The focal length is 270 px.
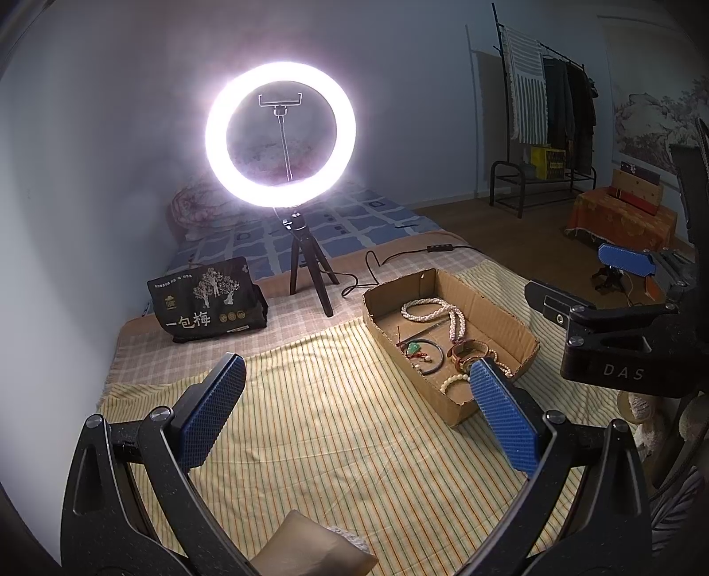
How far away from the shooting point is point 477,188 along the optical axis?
2.144 metres

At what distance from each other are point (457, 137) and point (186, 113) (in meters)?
1.924

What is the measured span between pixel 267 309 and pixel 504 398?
54.1 centimetres

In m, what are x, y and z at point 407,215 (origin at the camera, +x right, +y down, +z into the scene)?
(0.199, -0.249, 1.019)

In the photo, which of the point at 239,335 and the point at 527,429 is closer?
the point at 527,429

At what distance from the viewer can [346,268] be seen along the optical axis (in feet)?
2.237

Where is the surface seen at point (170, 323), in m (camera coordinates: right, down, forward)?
(-0.380, 0.089, 0.468)

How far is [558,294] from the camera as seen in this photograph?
123 mm

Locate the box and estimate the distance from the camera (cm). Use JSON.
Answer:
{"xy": [510, 319], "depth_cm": 36.7}

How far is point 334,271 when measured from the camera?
67.4 cm

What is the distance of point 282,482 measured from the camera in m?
0.256

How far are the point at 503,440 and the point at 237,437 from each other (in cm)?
36.1

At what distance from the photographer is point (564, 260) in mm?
1193

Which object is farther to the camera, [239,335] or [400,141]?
[400,141]

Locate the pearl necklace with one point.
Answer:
(437, 313)

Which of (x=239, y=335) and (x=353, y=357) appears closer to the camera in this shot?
(x=353, y=357)

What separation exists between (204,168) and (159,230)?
0.342 m

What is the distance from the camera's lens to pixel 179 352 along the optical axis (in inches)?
18.28

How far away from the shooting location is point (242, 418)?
339 mm
